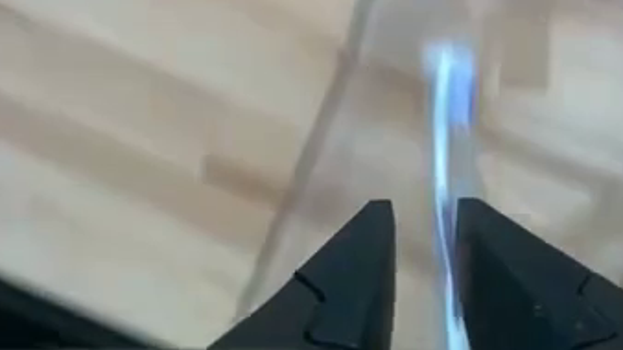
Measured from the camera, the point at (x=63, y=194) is 31.6 cm away.
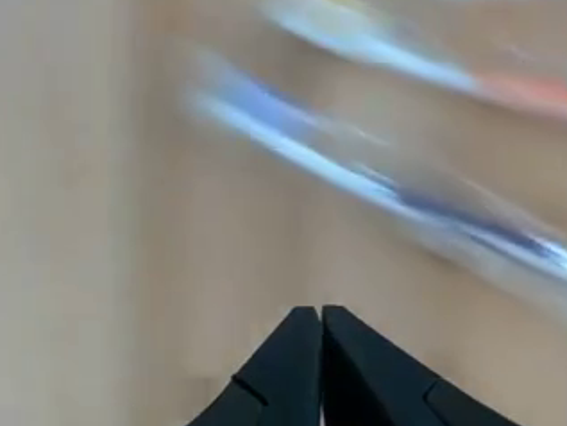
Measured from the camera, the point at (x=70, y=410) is 21.3 cm away.
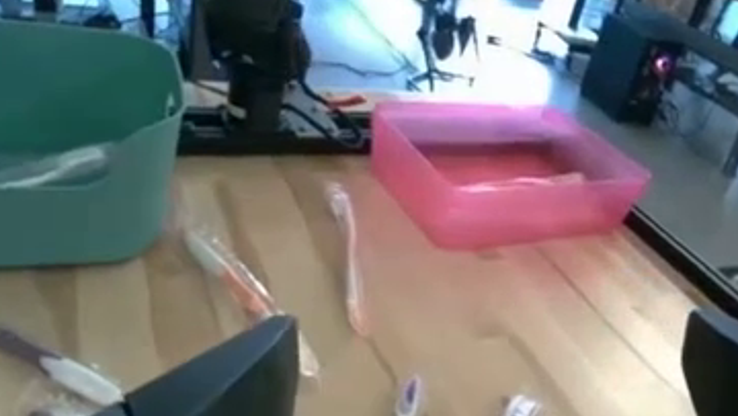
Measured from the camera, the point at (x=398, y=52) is 375.0 cm away.
